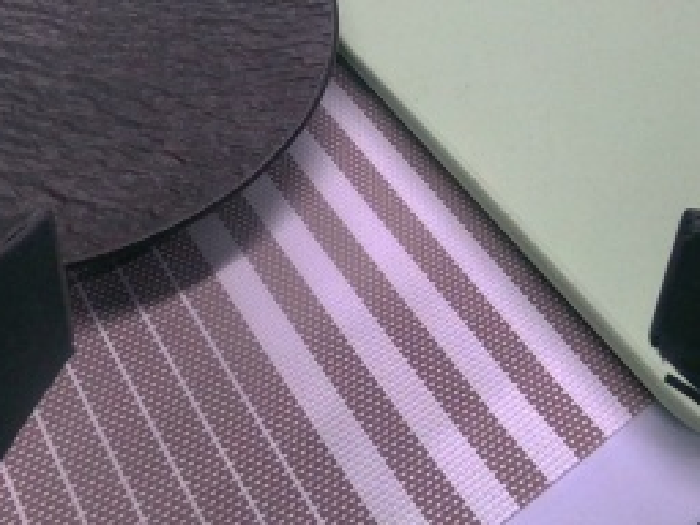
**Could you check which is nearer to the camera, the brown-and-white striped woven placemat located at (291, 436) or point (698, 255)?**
Point (698, 255).

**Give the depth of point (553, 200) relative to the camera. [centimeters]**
20.8 centimeters.

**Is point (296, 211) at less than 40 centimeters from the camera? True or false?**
True.

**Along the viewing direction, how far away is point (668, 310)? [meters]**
0.090 meters.

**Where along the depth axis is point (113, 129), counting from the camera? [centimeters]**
19.6 centimeters.

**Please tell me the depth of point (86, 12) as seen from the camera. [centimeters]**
22.4 centimeters.

